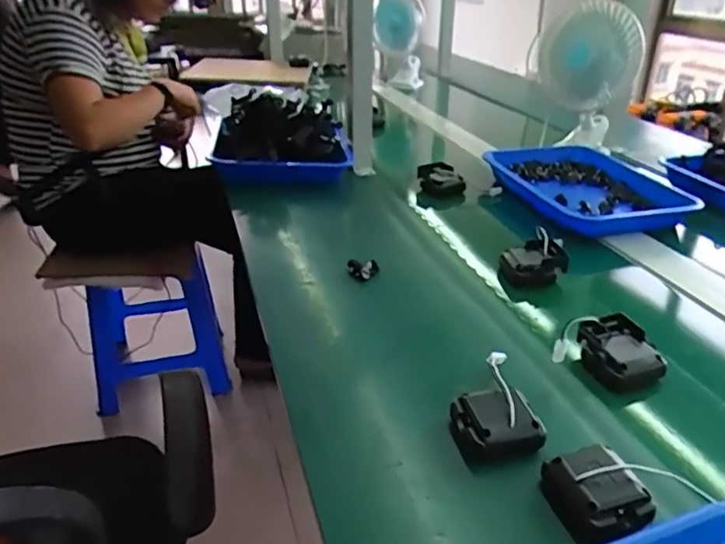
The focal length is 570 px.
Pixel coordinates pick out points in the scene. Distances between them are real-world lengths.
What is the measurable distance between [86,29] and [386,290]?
3.870 feet

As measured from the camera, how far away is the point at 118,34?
1498 millimetres

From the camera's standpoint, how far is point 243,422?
5.116ft

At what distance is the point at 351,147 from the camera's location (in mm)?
1158

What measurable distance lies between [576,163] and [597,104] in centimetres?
16.3

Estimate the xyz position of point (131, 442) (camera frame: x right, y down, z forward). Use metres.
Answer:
(-0.393, 0.292, 1.011)

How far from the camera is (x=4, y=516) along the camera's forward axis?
37.9cm

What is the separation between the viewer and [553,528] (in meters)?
0.42

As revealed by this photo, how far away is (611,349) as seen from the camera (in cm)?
58.4

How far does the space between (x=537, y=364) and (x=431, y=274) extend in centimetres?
22.0

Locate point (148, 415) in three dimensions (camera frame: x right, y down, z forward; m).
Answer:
(-0.639, 0.434, 1.772)

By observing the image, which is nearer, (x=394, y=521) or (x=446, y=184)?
(x=394, y=521)

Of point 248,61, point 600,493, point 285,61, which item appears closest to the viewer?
point 600,493

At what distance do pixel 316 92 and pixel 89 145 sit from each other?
64.8 cm

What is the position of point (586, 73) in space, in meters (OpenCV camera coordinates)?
(0.461, -0.409, 1.131)

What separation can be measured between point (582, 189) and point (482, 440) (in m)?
0.77

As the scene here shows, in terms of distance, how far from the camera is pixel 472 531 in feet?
1.38

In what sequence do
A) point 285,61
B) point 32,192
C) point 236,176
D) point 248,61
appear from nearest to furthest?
1. point 236,176
2. point 32,192
3. point 285,61
4. point 248,61

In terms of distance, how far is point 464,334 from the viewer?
0.66 metres

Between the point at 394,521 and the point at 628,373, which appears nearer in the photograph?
the point at 394,521

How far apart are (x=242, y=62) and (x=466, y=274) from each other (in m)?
1.79

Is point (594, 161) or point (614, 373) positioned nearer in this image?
point (614, 373)

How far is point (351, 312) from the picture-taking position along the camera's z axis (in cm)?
71.1
